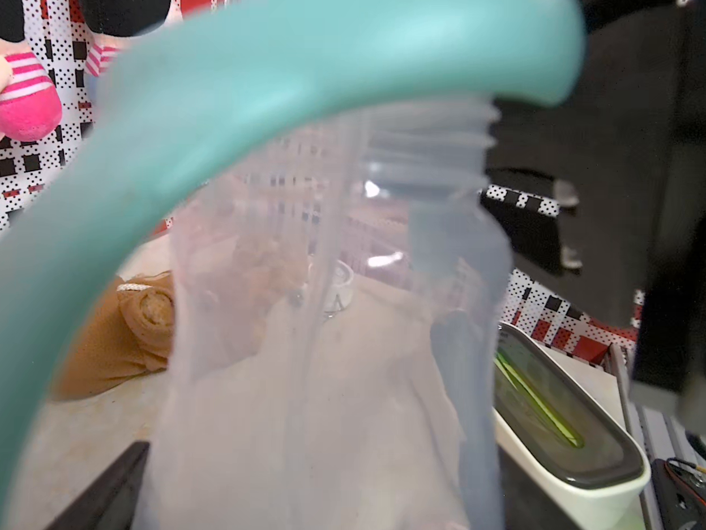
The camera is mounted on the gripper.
<question>Estimate the distance from the camera to the spot at (x=522, y=386). Answer in inches. A rough figure will do. Format: JSON</question>
<answer>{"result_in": 16}</answer>
<question>How distant is the spot at (x=522, y=386) from the spot at (x=16, y=164) in inches? A rough figure will do. Format: JSON</question>
<answer>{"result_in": 26}</answer>
<question>Compute the norm of the vector from the spot at (x=603, y=374) to the spot at (x=647, y=473). Answer in inches. A rough figure will do. Format: JSON</question>
<answer>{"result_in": 10}</answer>
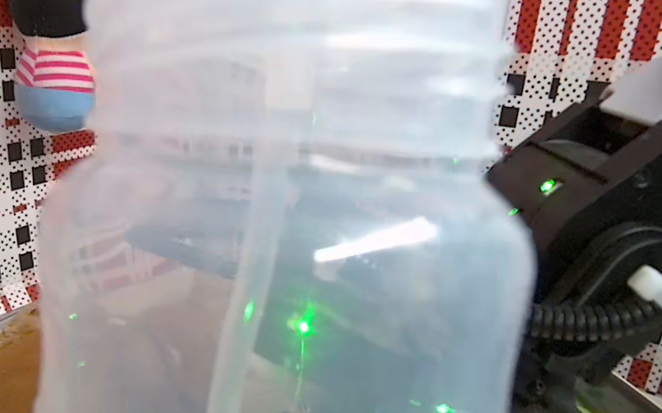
<question>Estimate the distance from the camera to the spot at (x=109, y=148). Answer in inches. A rough figure will do. Format: JSON</question>
<answer>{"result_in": 3}</answer>
<question>How distant is the spot at (x=649, y=99) from the spot at (x=591, y=336) in inches? A rough figure will do. Format: JSON</question>
<answer>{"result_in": 4}</answer>
<question>Compute the norm of the vector from the spot at (x=109, y=148) to the spot at (x=578, y=196). Answer in inches. A rough figure will do. Format: JSON</question>
<answer>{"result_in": 7}</answer>
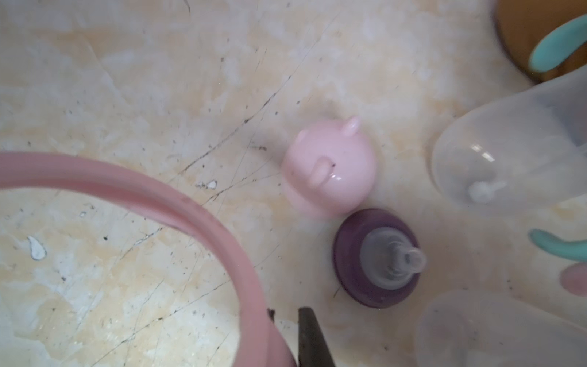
<question>Estimate the distance from the camera to the spot at (x=347, y=300). Answer in inches. A rough figure will do. Format: JSON</question>
<answer>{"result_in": 7}</answer>
<question>How distant is the spot at (x=514, y=37) from the spot at (x=347, y=300) in inches? A rough figure will do. Format: JSON</question>
<answer>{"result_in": 11}</answer>
<question>Compute the norm of the vector from the spot at (x=283, y=222) to the spot at (x=337, y=49). Answer in inches. A rough figure will do. Format: JSON</question>
<answer>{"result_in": 6}</answer>
